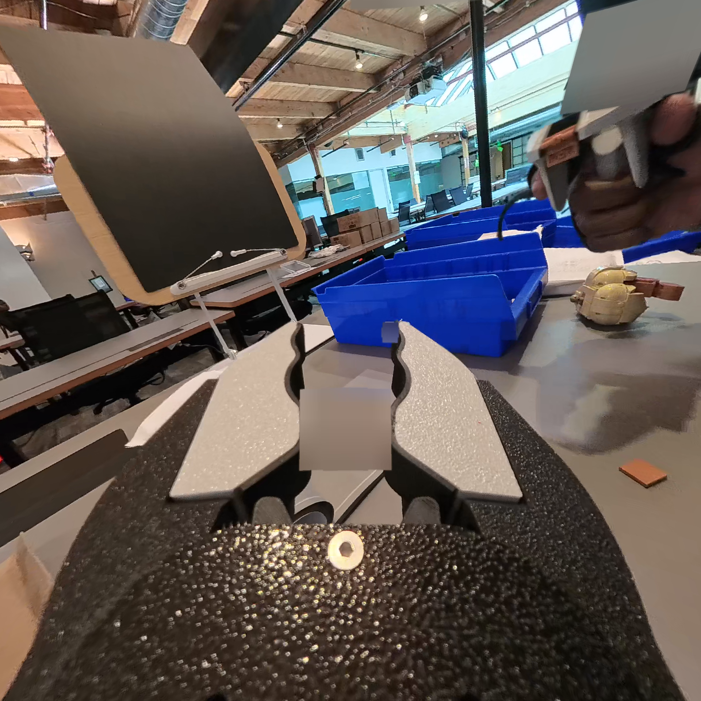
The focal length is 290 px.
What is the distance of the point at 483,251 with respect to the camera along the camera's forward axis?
48.1 cm

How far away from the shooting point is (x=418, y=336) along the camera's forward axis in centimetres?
11.4

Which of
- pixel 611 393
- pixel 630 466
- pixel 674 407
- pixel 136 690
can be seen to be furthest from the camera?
pixel 611 393

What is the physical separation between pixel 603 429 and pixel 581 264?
33.8cm

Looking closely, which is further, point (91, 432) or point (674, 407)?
point (91, 432)

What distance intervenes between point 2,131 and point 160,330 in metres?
5.31

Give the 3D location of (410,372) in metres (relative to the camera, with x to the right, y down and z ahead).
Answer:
(0.019, 0.007, 0.095)

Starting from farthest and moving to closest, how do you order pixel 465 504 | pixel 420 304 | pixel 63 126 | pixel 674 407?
1. pixel 63 126
2. pixel 420 304
3. pixel 674 407
4. pixel 465 504

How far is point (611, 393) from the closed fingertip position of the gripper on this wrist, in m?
0.26

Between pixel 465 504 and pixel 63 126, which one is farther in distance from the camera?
pixel 63 126

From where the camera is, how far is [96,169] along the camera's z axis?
429 mm

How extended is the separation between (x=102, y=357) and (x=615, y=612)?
192.8 cm

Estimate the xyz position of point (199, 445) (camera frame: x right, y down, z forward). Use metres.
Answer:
(-0.037, 0.023, 0.071)

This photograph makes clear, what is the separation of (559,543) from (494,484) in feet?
0.04

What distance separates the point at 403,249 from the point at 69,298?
2.63 metres

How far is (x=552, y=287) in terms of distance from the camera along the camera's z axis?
44.9 cm

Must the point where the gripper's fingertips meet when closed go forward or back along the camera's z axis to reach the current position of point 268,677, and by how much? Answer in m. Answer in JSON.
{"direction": "back", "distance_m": 0.106}

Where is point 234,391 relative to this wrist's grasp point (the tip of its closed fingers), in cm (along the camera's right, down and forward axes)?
(-3.4, 2.3, -5.6)

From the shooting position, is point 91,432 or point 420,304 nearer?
point 420,304

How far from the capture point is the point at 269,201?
56.7 cm

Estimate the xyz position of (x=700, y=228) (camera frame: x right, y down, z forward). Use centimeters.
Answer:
(28.7, -10.0, 24.1)

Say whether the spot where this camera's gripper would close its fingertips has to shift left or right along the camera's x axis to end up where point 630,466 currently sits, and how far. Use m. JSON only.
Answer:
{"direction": "right", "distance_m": 0.182}

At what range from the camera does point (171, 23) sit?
7.353 feet

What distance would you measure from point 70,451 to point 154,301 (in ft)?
0.78

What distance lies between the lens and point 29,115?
3.59 metres

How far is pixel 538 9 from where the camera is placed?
3.94 meters

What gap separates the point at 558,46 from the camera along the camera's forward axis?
462.2 cm
